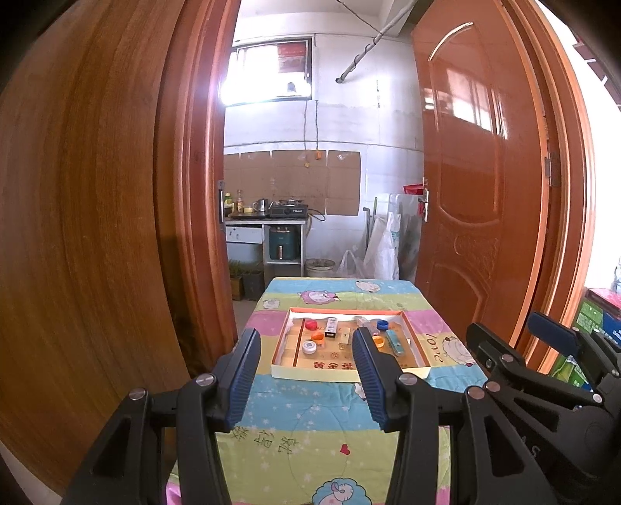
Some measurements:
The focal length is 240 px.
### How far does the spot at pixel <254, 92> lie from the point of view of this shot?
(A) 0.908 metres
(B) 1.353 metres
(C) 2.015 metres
(C) 2.015 metres

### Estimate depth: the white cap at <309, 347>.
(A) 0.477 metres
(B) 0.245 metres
(A) 0.477 metres

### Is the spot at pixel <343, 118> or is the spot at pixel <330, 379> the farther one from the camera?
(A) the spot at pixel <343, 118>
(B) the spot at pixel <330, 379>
(A) the spot at pixel <343, 118>

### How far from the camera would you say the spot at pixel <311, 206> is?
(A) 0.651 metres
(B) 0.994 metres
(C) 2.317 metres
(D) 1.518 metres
(C) 2.317 metres

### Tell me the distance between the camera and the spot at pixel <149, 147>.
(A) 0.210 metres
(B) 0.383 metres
(A) 0.210 metres

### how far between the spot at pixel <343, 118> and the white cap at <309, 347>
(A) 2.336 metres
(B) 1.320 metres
(A) 2.336 metres

